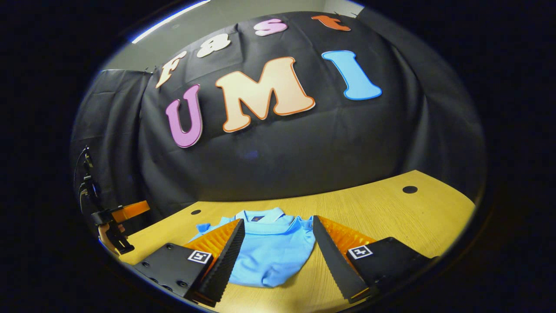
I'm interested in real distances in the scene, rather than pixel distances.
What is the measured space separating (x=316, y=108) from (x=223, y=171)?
0.48 meters

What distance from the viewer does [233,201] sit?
2.011 ft

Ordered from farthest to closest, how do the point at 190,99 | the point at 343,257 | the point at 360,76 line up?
1. the point at 190,99
2. the point at 360,76
3. the point at 343,257

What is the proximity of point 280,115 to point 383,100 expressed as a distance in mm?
455

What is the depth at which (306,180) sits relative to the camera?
53.2 cm

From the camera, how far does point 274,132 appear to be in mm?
502

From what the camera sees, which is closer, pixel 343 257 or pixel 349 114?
pixel 343 257

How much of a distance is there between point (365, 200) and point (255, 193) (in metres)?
0.43

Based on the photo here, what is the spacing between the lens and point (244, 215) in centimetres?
44.3

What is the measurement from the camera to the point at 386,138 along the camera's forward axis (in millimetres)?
441

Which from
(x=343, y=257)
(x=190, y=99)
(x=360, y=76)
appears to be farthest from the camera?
(x=190, y=99)

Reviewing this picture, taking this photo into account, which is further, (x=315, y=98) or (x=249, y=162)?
(x=249, y=162)

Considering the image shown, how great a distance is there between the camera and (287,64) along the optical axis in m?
0.44

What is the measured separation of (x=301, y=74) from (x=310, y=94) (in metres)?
0.11

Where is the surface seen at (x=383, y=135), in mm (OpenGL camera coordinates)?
(434, 113, -441)

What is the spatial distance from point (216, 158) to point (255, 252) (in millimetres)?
458

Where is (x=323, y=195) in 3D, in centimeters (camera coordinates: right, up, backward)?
(17.7, -15.6, -50.7)

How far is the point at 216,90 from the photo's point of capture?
0.49 m

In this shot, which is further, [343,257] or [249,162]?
[249,162]

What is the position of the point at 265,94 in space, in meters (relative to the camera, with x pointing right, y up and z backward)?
(-0.049, 0.281, -0.473)

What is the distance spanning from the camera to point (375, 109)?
16.70 inches

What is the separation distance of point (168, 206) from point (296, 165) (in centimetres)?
95.7

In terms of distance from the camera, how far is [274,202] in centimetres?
55.3
